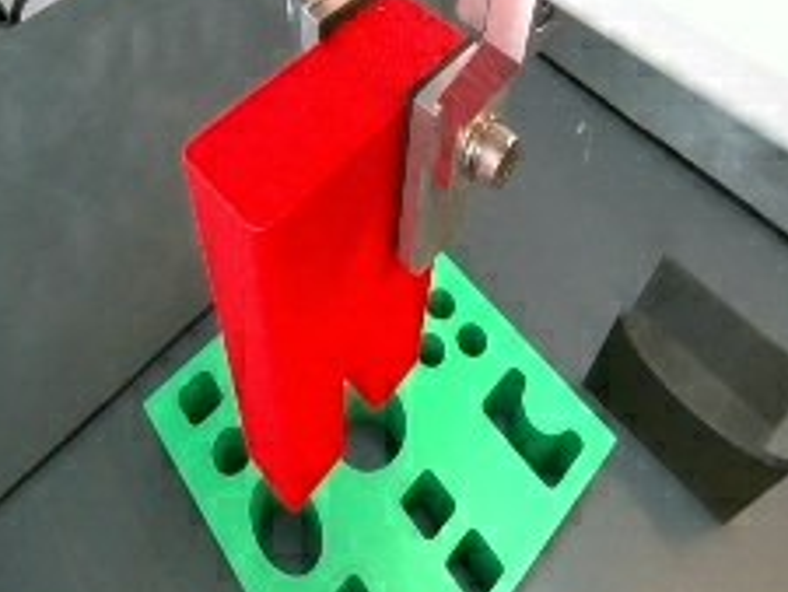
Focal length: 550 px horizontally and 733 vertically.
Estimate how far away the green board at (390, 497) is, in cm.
34.1
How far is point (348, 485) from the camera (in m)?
0.350
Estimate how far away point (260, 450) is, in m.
0.174
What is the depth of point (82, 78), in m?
0.381
